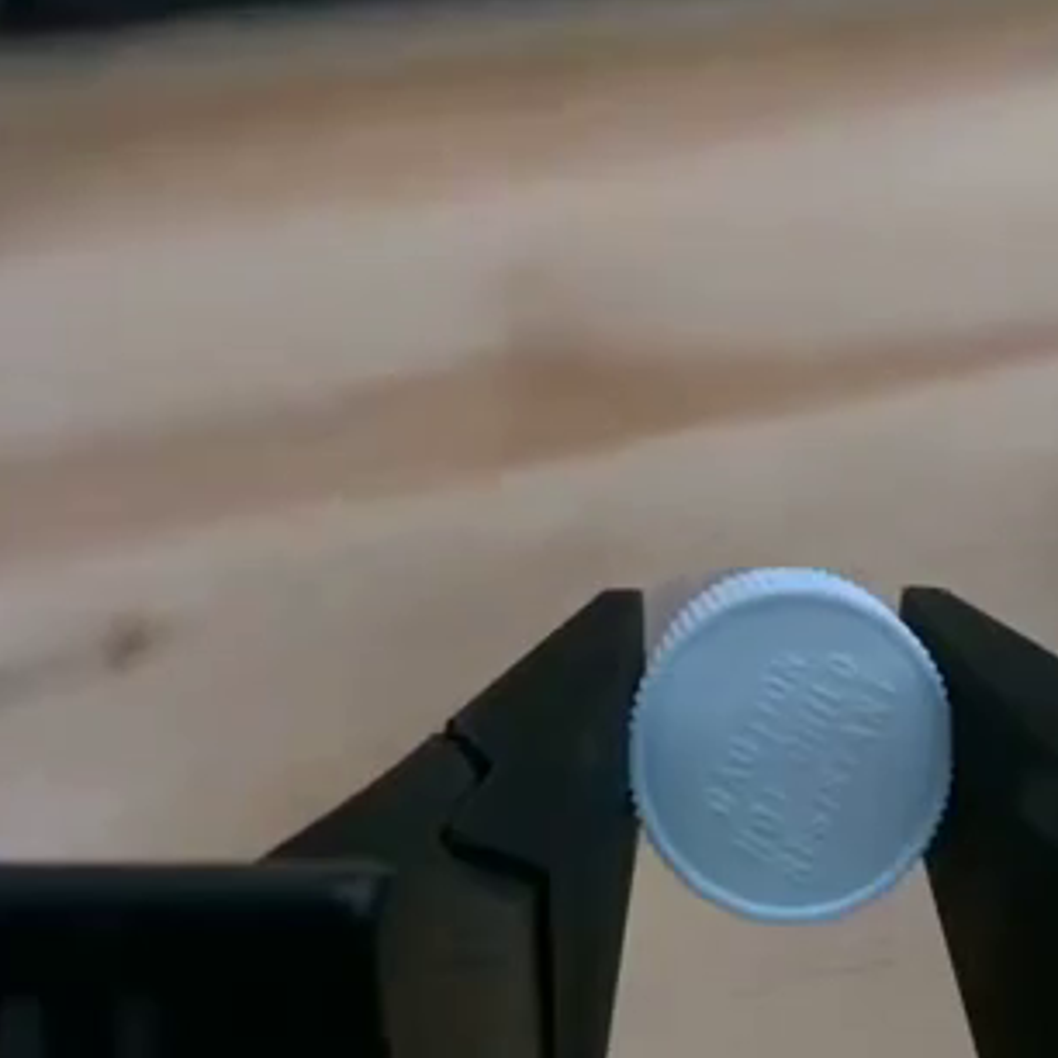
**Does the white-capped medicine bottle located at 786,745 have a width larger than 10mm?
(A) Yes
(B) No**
(A) Yes

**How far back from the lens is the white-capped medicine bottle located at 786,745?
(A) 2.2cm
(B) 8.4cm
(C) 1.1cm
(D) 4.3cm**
(B) 8.4cm

